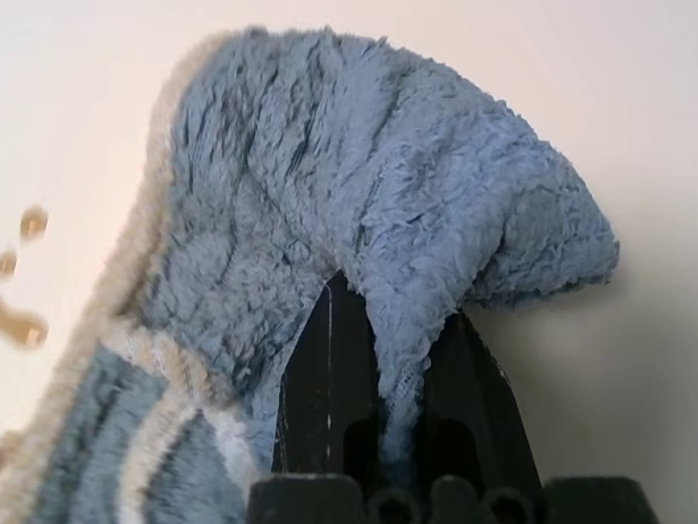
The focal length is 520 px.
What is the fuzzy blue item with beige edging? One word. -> Cloth
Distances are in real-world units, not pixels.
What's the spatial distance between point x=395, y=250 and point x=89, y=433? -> 7.7 cm
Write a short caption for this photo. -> A black gripper pinches a fluffy blue cloth above a pale surface with brown liquid spots.
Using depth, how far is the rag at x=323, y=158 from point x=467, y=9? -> 8.1 cm
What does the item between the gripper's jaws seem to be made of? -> It seems to be made of soft, fluffy fabric, perhaps microfiber or terry.
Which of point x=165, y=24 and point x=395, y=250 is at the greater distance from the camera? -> point x=165, y=24
